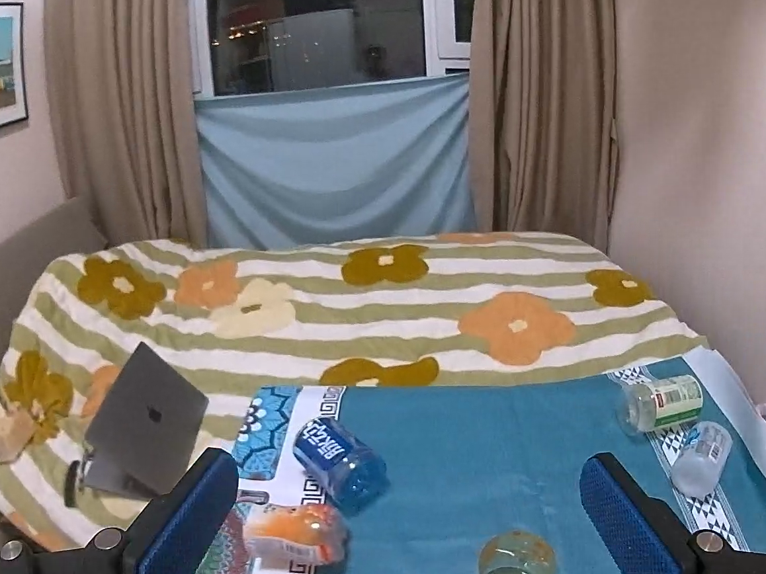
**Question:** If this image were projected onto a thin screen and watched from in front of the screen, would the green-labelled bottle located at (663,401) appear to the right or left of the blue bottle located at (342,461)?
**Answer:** Right

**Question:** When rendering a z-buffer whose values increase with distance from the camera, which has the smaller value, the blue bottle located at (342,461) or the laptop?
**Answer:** The blue bottle

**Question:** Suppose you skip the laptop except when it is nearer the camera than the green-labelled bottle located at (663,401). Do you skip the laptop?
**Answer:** Yes

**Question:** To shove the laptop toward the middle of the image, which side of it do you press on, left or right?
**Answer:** Left

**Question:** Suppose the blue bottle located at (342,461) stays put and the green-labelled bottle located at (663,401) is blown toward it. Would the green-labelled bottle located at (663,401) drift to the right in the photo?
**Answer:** No

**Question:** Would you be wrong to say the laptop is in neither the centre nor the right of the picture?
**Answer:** No

